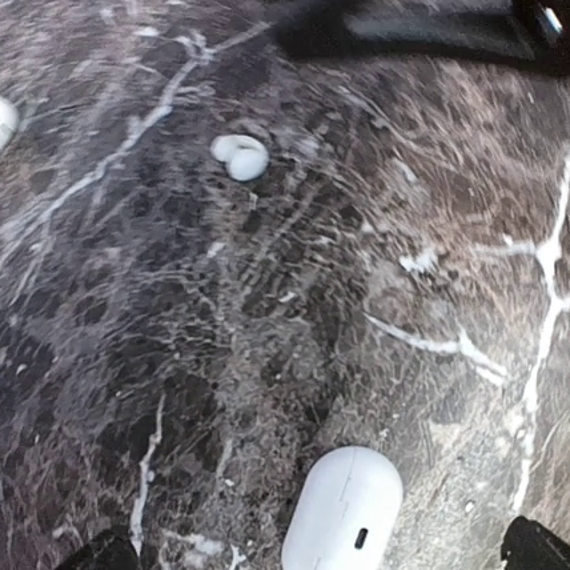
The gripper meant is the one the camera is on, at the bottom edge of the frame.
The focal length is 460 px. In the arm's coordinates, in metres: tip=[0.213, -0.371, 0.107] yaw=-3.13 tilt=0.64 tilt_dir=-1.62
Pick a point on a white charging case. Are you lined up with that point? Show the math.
White charging case: pixel (350, 501)
Spot straight below the gripper: (312, 501)
Error right in the picture ≈ 0.015 m
Error up in the picture ≈ 0.000 m
Picture right, in the arm's axes = (cos(yaw), sin(yaw)) = (cos(-3.13), sin(-3.13)) = (-1.000, -0.012)
Picture up, in the arm's axes = (-sin(yaw), cos(yaw)) = (0.012, -1.000)
Move = error right * picture right + error up * picture up = 0.015 * (-1.000, -0.012) + 0.000 * (0.012, -1.000) = (-0.015, 0.000) m
Target = tip + move = (0.213, -0.371) + (-0.015, 0.000) = (0.198, -0.371) m
Distance to move = sqrt((-0.015)^2 + 0.000^2) = 0.015 m
Lined up (within 0.02 m)? 0.015 < 0.02, so yes
